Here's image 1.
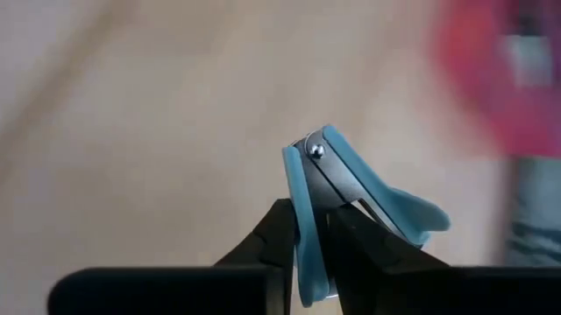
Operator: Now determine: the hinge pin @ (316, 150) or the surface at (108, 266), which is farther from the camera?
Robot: The surface at (108, 266)
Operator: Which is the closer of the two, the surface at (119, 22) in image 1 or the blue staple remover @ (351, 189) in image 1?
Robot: The blue staple remover @ (351, 189) in image 1
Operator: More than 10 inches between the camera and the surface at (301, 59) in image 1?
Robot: No
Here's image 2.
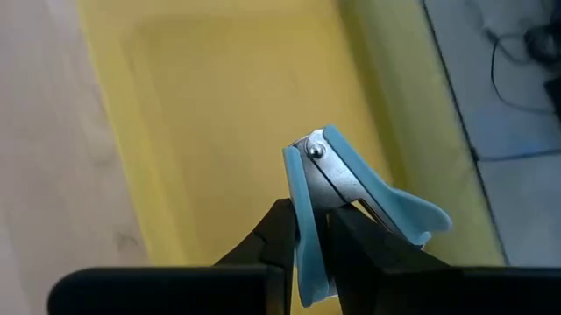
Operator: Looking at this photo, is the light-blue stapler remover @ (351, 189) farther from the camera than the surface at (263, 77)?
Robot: No
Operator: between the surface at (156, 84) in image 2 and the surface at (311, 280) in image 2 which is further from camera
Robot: The surface at (156, 84) in image 2
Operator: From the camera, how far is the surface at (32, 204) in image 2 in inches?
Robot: About 6.5 inches
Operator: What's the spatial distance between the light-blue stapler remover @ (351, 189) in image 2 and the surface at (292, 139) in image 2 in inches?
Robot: About 5.2 inches
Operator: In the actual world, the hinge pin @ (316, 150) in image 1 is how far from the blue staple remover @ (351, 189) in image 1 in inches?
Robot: About 0.7 inches
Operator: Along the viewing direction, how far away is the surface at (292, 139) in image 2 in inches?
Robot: About 8.8 inches
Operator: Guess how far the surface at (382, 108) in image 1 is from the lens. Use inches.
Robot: About 9.3 inches
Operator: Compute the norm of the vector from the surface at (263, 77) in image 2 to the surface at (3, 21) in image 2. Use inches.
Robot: About 6.5 inches
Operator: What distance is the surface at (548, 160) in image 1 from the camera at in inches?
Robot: About 16.1 inches
